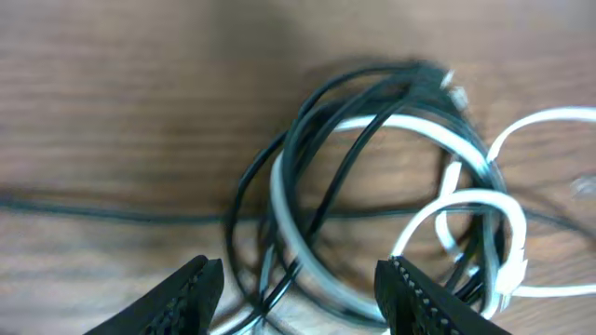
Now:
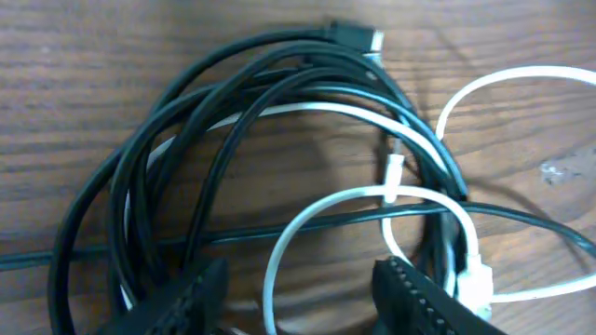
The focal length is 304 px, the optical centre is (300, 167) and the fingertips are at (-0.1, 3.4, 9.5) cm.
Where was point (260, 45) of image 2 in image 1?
[362, 75]
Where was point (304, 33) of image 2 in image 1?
[393, 68]
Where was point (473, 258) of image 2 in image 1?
[516, 251]
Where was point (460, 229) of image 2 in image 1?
[500, 227]
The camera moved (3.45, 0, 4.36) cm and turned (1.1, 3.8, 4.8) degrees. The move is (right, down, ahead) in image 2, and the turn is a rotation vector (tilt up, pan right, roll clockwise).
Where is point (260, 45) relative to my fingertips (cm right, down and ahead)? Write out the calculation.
Match in image 1: (362, 75)
Lens distortion: small
With the camera's turn undone = (362, 75) rotated by (-1.1, -3.8, -4.8) degrees = (333, 78)
Shift in x = 333 − 260 = 73 px
Pixels from centre = 333 − 300 = 33 px
Depth = (focal length × move right − pixels from centre × move ahead) ÷ shift = (304 × 3.45 − 33 × 4.36) ÷ 73 = (1048.8 − 143.88) ÷ 73 = 904.92 ÷ 73 = 12.4 cm
Right of the camera = (x − centre x) × depth ÷ focal length = (260 − 300) × 12.4 ÷ 304 = -1.6 cm
Down from the camera = (y − centre y) × depth ÷ focal length = (45 − 167) × 12.4 ÷ 304 = -5.0 cm
From the fingertips = (right, down, depth) − fingertips = (-1.6, -5.0, 12.4) − (-0.1, 3.4, 9.5) = (-1.5, -8.4, 2.9) cm
Between the fingers? no
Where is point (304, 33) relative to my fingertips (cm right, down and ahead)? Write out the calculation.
Match in image 1: (393, 68)
Lens distortion: small
With the camera's turn undone = (393, 68) rotated by (-1.1, -3.8, -4.8) degrees = (363, 70)
Shift in x = 363 − 304 = 59 px
Pixels from centre = 363 − 300 = 63 px
Depth = (focal length × move right − pixels from centre × move ahead) ÷ shift = (304 × 3.45 − 63 × 4.36) ÷ 59 = (1048.8 − 274.68) ÷ 59 = 774.12 ÷ 59 = 13.1 cm
Right of the camera = (x − centre x) × depth ÷ focal length = (304 − 300) × 13.1 ÷ 304 = 0.2 cm
Down from the camera = (y − centre y) × depth ÷ focal length = (33 − 167) × 13.1 ÷ 304 = -5.8 cm
From the fingertips = (right, down, depth) − fingertips = (0.2, -5.8, 13.1) − (-0.1, 3.4, 9.5) = (0.3, -9.2, 3.6) cm
Between the fingers? no
